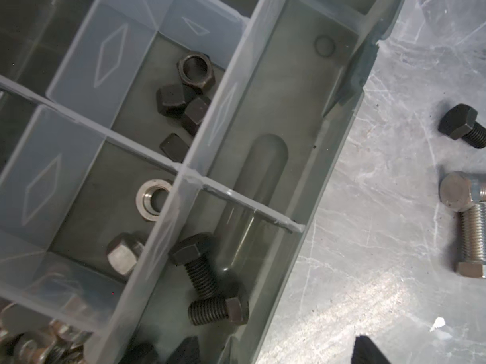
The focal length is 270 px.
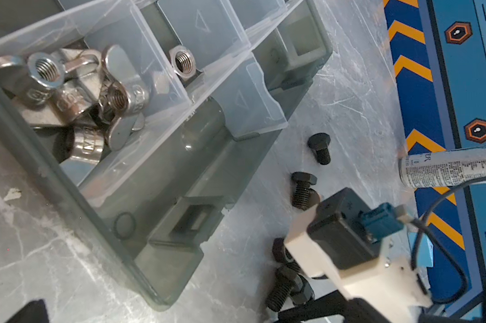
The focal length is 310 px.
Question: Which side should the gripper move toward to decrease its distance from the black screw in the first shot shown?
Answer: right

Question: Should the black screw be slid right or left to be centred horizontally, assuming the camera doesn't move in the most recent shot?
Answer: left

